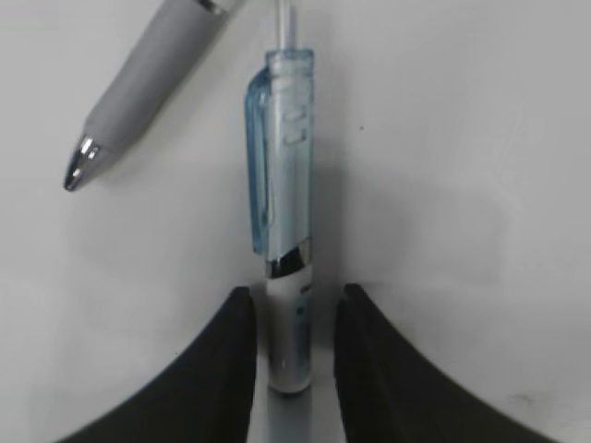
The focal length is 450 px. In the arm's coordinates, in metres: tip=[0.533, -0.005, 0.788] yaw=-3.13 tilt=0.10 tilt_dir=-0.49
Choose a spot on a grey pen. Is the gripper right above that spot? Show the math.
Grey pen: pixel (152, 77)
Where the gripper would land: (293, 299)
Offset right in the image ≈ -0.030 m
Offset up in the image ≈ 0.056 m
Image right, in the arm's axes = (cos(yaw), sin(yaw)) = (cos(-3.13), sin(-3.13)) = (-1.000, -0.012)
Image up, in the arm's axes = (-sin(yaw), cos(yaw)) = (0.012, -1.000)
Move = offset right × image right + offset up × image up = -0.030 × (-1.000, -0.012) + 0.056 × (0.012, -1.000) = (0.031, -0.056) m
Target = tip + move = (0.533, -0.005) + (0.031, -0.056) = (0.564, -0.061) m
Distance to move = √(0.031² + (-0.056)²) = 0.064 m
Lined up (within 0.02 m)? 0.064 ≥ 0.02, so no
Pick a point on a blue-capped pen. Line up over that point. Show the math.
Blue-capped pen: pixel (282, 185)
Where the gripper would land: (293, 299)
Offset right in the image ≈ -0.002 m
Offset up in the image ≈ 0.035 m
Image right, in the arm's axes = (cos(yaw), sin(yaw)) = (cos(-3.13), sin(-3.13)) = (-1.000, -0.012)
Image up, in the arm's axes = (-sin(yaw), cos(yaw)) = (0.012, -1.000)
Move = offset right × image right + offset up × image up = -0.002 × (-1.000, -0.012) + 0.035 × (0.012, -1.000) = (0.002, -0.035) m
Target = tip + move = (0.533, -0.005) + (0.002, -0.035) = (0.535, -0.040) m
Distance to move = √(0.002² + (-0.035)²) = 0.035 m
Lined up before moving (within 0.02 m)? 0.035 ≥ 0.02, so no
